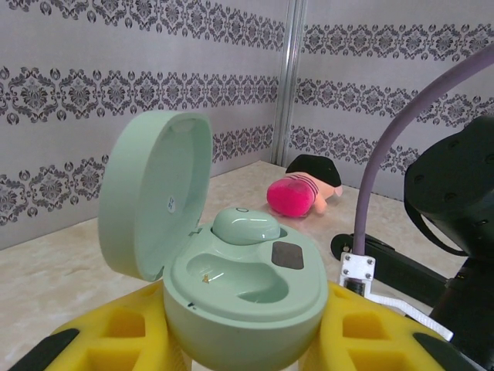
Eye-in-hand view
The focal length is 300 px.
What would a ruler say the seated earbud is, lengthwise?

0.8 inches.

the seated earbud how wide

0.4 inches.

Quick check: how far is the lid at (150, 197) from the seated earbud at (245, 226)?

1.1 inches.

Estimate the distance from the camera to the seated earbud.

3.5 inches.

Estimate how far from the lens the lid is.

2.9 inches.

